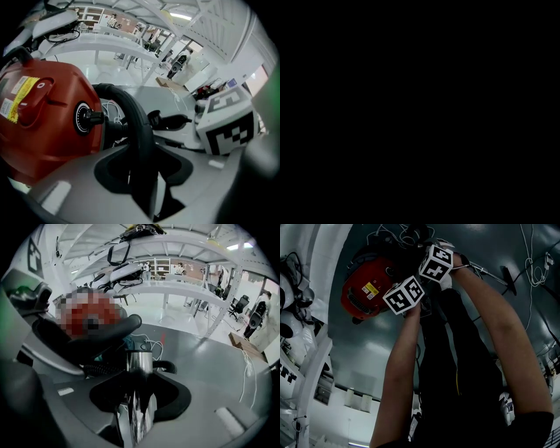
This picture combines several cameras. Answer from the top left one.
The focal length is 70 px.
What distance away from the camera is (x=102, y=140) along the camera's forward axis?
11.5 cm

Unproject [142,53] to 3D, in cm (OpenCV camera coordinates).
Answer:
(0.8, -51.2, 46.0)

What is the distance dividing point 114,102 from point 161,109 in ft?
1.804

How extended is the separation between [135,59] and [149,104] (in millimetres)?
1928

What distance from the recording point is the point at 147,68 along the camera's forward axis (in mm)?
2062

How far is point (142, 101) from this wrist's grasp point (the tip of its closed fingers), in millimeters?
620

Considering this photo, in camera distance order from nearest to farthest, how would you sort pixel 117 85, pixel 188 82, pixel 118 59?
pixel 117 85 → pixel 118 59 → pixel 188 82

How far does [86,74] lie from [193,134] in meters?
1.078

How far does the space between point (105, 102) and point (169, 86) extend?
164.9 cm

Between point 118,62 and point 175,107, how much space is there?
1.710 metres

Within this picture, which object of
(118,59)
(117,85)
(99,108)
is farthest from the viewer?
(118,59)

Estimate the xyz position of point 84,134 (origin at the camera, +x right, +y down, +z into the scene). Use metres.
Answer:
(-0.076, 0.030, 0.070)

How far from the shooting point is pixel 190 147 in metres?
0.067

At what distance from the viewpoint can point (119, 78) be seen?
2.795 ft

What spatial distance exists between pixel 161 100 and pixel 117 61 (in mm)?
1523

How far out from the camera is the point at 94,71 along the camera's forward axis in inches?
27.83

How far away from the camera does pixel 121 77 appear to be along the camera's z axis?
88.3 cm

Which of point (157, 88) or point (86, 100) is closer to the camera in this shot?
point (86, 100)

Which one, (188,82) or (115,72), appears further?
(188,82)

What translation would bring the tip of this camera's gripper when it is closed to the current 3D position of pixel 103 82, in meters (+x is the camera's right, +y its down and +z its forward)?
(-0.471, -0.419, 0.587)

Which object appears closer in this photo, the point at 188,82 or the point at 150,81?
the point at 150,81

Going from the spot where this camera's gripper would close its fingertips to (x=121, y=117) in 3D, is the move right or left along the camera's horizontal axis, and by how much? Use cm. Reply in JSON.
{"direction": "left", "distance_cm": 16.8}

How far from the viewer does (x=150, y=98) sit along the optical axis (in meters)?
0.790

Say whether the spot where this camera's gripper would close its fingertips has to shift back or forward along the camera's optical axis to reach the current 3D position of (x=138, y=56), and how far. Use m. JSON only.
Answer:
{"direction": "forward", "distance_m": 0.370}

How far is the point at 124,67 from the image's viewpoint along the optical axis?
106.5 cm

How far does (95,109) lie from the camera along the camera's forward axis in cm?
11.2

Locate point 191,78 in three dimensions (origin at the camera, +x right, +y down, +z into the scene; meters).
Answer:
(2.277, -1.524, 2.430)
